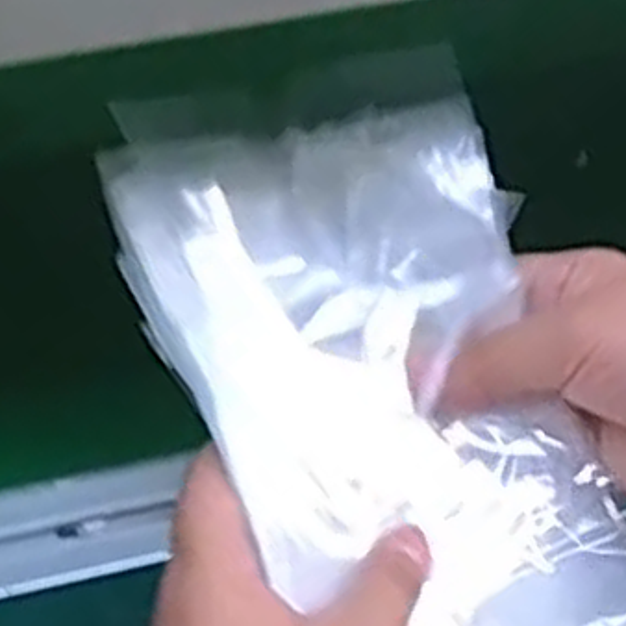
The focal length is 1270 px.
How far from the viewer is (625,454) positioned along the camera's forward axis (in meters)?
0.38

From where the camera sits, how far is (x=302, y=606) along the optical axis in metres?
0.35

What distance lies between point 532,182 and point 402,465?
21.1cm

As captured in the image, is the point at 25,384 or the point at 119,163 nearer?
the point at 119,163

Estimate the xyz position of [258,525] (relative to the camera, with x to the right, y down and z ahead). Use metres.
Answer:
(-0.015, 0.060, 0.359)

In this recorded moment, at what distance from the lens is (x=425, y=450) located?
1.312 ft

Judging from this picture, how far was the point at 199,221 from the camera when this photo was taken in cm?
39.1

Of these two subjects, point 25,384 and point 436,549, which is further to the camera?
point 25,384

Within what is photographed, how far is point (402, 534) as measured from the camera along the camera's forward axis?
377 millimetres

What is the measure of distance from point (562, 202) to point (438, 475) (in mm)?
210

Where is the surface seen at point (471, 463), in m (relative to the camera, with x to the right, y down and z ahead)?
(0.050, 0.048, 0.401)

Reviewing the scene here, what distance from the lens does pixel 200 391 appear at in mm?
370

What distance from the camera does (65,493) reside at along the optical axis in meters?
0.46

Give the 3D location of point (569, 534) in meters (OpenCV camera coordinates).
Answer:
(0.079, 0.068, 0.388)

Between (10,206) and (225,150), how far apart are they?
0.536 ft

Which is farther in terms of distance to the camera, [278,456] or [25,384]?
[25,384]

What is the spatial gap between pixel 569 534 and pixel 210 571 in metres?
0.12

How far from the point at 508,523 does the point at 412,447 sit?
38 mm

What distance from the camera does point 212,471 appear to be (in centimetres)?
36.4

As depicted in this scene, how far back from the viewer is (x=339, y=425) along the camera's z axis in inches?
15.46

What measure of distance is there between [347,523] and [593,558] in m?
0.08
